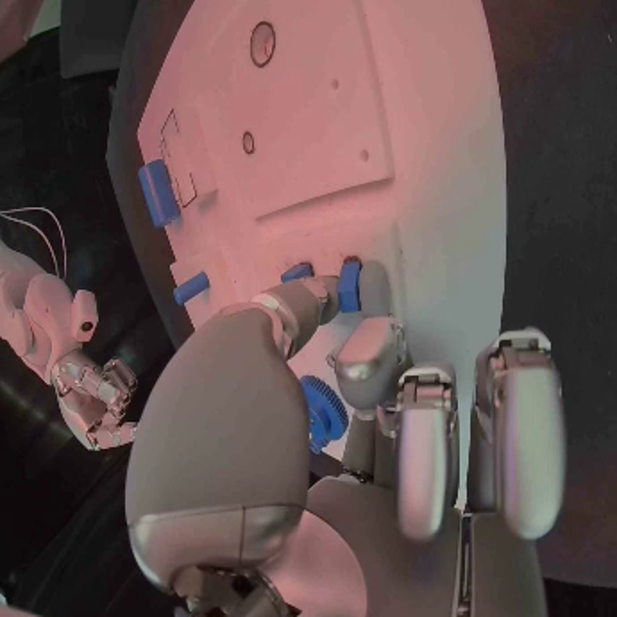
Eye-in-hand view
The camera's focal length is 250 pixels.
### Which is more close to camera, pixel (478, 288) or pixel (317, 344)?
pixel (478, 288)

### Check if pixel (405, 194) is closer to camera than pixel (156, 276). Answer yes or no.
yes

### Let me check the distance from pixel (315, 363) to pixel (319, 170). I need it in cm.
13.1 cm

